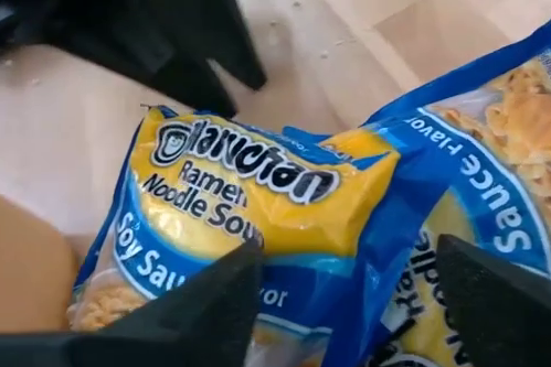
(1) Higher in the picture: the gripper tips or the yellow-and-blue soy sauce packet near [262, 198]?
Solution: The yellow-and-blue soy sauce packet near [262, 198].
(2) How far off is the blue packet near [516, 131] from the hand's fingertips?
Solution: 6.6 cm.
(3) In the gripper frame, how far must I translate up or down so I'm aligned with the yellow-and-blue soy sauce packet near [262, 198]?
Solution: 1.7 cm up.
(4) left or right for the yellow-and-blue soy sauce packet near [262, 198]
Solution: Left.
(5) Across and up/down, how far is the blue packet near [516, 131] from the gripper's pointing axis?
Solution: 5.2 cm right / 3.6 cm up.
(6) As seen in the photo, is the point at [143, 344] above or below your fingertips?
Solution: Below.
